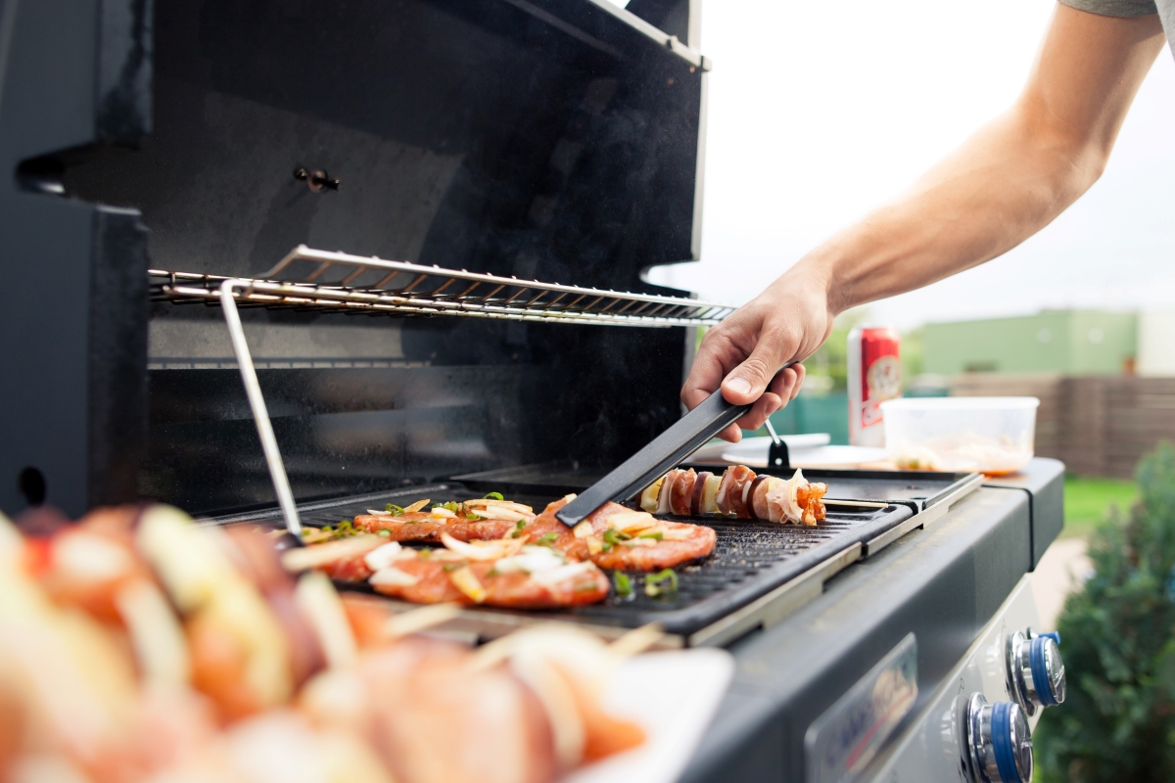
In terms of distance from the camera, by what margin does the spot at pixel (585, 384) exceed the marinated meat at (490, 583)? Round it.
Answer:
58cm.
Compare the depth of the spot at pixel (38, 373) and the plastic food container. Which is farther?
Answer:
The plastic food container.
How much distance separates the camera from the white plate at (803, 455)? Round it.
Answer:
125cm.
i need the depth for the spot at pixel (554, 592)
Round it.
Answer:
66cm.
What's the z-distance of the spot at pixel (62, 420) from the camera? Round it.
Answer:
59cm.
